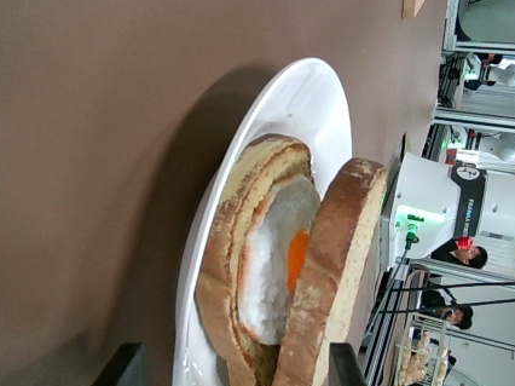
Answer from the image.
gap between jaw tips and the fried egg @ 275,266?
Answer: Roughly 7.0 cm.
Please say whether the top slice @ 317,315 lies to the right of the robot's hand. (Y/N)
Answer: Y.
From the camera, how far is the top slice @ 317,315?
Answer: Roughly 20.7 cm.
